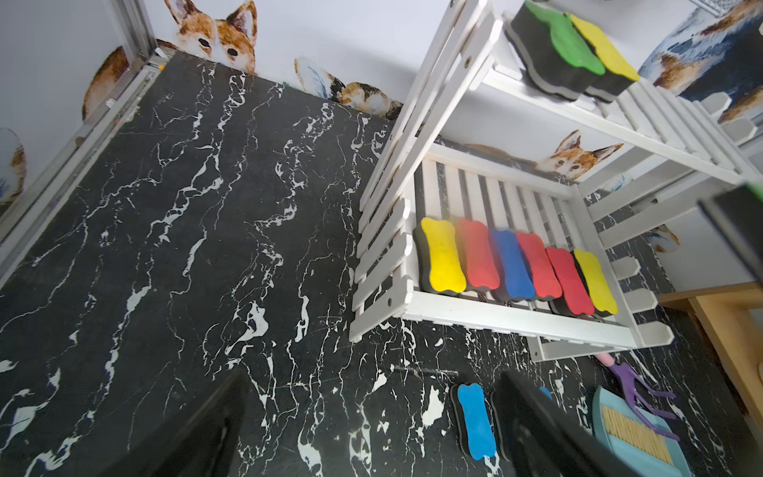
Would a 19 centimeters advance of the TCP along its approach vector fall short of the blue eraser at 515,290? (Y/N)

N

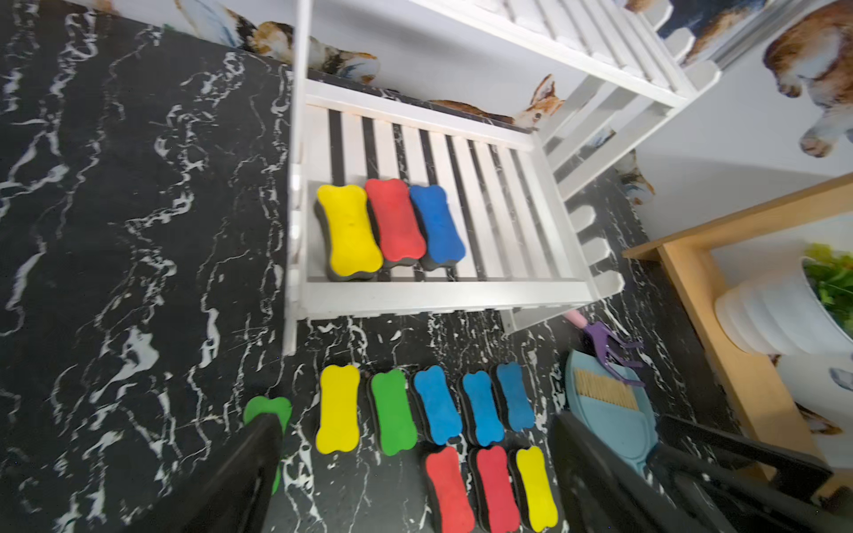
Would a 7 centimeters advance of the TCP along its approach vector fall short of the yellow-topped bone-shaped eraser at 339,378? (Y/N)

Y

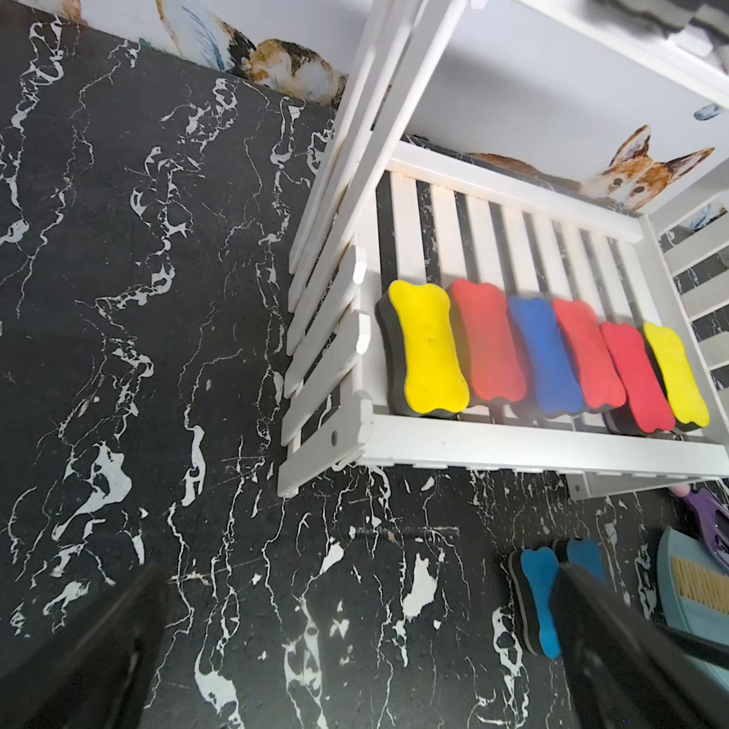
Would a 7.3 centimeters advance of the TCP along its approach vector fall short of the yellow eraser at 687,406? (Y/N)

Y

